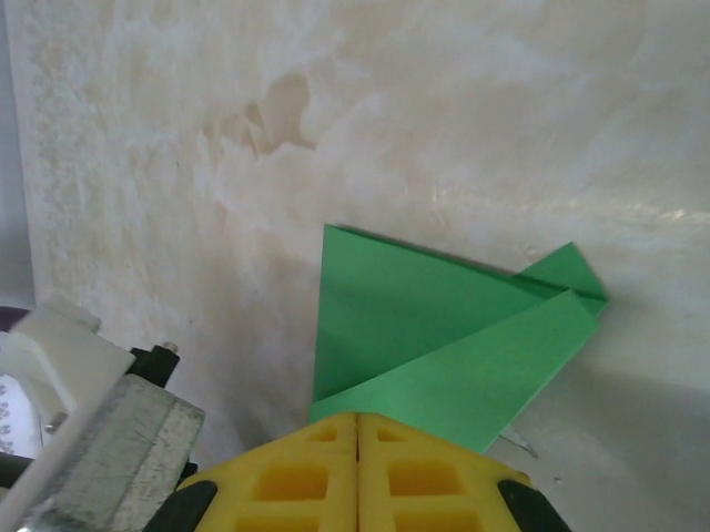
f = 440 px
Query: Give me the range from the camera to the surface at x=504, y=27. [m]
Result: About 0.099 m.
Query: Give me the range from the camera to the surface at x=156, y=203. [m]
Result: About 0.247 m.
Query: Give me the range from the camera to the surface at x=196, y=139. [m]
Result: About 0.206 m.
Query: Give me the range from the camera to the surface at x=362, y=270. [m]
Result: About 0.138 m.
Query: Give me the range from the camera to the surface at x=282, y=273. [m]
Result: About 0.169 m.
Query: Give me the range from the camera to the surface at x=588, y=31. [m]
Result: About 0.087 m.
